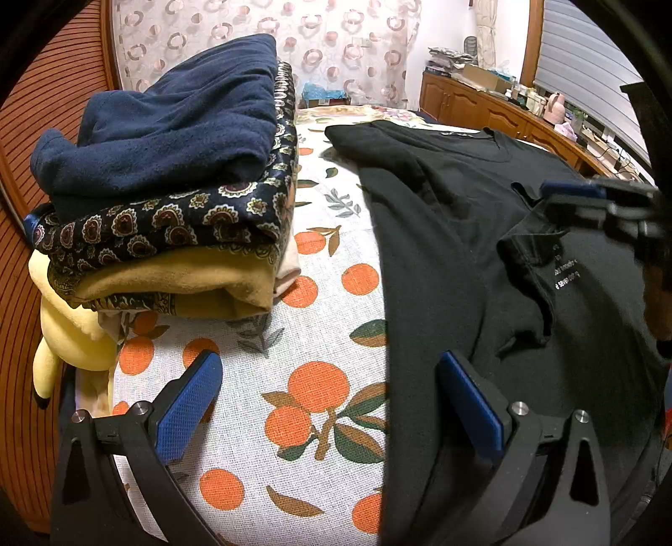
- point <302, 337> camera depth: 12.1 cm
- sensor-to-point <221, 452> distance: 8.6 cm
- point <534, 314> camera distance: 11.6 cm
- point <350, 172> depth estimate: 20.9 cm
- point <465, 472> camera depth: 7.6 cm
